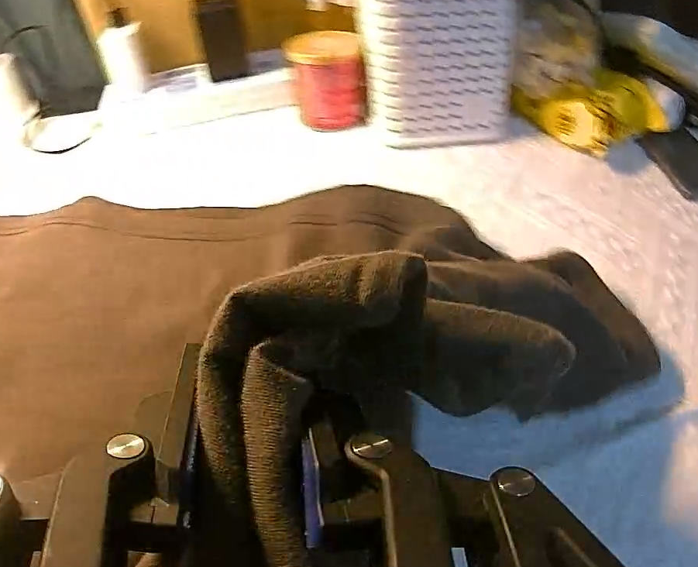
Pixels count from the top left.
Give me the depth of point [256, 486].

82 millimeters.

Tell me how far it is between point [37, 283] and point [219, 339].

209 millimeters.

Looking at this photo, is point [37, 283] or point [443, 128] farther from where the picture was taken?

Point [443, 128].

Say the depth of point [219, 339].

93 millimeters.

